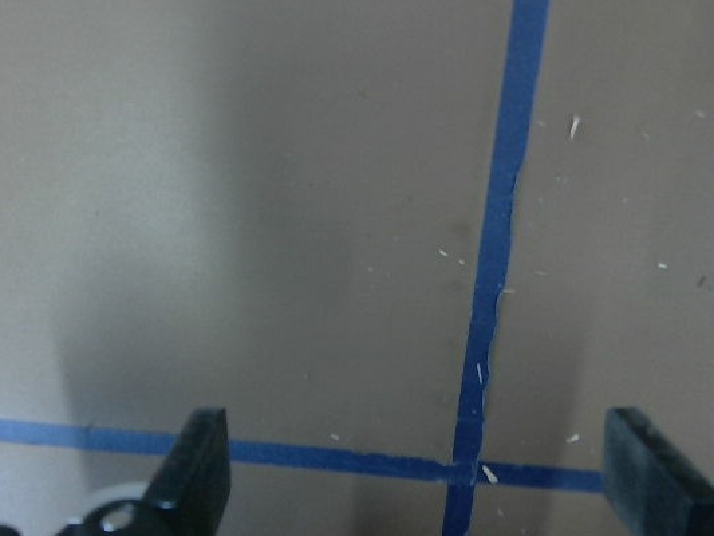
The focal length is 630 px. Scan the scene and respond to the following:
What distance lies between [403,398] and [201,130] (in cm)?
11.2

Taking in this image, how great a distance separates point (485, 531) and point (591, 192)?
5.21 inches

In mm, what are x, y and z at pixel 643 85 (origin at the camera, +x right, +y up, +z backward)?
(82, 52, -177)

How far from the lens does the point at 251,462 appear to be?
0.234 m

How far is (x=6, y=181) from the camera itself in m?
0.205

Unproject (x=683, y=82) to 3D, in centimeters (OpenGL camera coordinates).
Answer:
(9.3, 5.3, -17.6)

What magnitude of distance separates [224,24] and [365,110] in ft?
0.156

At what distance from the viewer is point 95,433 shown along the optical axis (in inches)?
9.28

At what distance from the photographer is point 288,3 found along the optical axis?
179mm

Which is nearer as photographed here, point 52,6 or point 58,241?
point 52,6

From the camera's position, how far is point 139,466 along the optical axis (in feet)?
0.784

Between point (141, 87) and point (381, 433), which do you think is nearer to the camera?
point (141, 87)

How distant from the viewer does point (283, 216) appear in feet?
0.657

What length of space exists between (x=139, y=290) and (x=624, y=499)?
16.0cm

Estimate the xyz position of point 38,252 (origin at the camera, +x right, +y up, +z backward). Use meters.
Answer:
(-0.107, 0.005, -0.213)

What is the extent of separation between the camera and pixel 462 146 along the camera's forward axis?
18.8 cm

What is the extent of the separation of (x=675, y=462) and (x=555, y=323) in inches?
3.68

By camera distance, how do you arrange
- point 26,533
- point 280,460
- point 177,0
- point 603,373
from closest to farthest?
point 177,0
point 603,373
point 280,460
point 26,533

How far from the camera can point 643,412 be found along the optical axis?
212 millimetres

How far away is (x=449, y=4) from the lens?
0.175m

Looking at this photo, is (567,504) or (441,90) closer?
(441,90)

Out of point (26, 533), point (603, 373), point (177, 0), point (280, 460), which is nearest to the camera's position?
point (177, 0)

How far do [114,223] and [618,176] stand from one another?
160mm
